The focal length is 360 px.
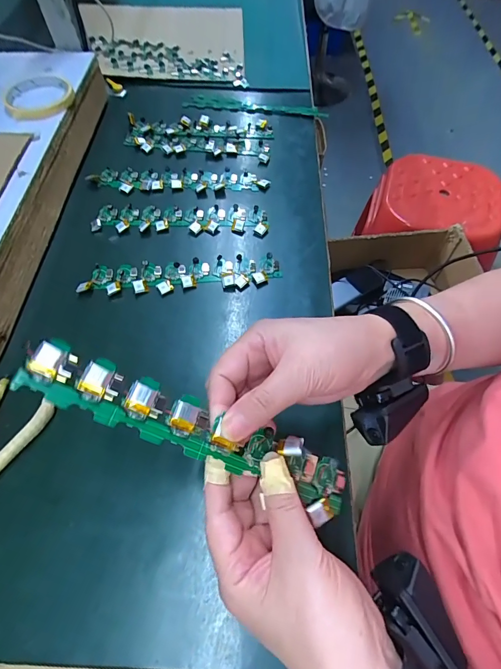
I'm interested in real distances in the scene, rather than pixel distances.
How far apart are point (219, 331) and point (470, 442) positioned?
251 millimetres

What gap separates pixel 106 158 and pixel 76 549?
51.2 cm

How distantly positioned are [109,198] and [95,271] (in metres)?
0.132

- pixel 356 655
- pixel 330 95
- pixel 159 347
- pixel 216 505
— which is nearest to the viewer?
pixel 356 655

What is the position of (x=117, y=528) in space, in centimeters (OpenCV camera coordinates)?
(-11.1, 16.1, 30.1)

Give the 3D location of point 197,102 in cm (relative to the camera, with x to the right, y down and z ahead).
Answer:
(-9.2, -40.1, 62.7)

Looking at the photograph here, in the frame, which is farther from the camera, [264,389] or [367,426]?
[367,426]

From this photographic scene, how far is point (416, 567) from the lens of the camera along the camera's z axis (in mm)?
230

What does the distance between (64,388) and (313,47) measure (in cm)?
259.2

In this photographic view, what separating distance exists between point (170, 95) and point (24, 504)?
661 mm

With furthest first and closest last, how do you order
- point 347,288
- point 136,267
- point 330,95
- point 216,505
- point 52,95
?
point 330,95
point 347,288
point 52,95
point 136,267
point 216,505

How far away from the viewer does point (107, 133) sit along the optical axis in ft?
1.886

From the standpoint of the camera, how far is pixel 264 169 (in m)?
0.532

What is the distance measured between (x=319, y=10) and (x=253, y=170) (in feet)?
6.056

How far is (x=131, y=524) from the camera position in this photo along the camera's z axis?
0.995 feet

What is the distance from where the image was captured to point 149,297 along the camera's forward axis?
418 mm

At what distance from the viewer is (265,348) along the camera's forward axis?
0.246 meters

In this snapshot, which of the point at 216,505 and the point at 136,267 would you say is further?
the point at 136,267

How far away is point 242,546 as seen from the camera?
218mm

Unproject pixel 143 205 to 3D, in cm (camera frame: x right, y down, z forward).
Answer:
(-14.4, -17.4, 48.8)

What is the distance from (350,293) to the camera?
0.653 meters

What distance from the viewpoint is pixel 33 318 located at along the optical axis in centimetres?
39.9

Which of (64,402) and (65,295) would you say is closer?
(64,402)
